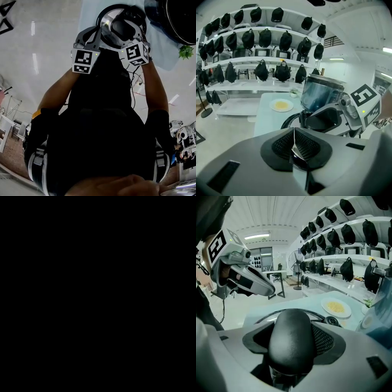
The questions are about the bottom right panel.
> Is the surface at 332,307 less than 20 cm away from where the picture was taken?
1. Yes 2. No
2
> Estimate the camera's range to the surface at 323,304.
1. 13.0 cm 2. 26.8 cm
2
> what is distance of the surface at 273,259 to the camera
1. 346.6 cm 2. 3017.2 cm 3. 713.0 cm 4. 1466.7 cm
1
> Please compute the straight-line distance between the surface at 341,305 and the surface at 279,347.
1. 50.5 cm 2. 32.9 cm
2
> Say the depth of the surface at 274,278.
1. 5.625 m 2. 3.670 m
2
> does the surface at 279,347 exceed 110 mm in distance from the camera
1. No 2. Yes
1
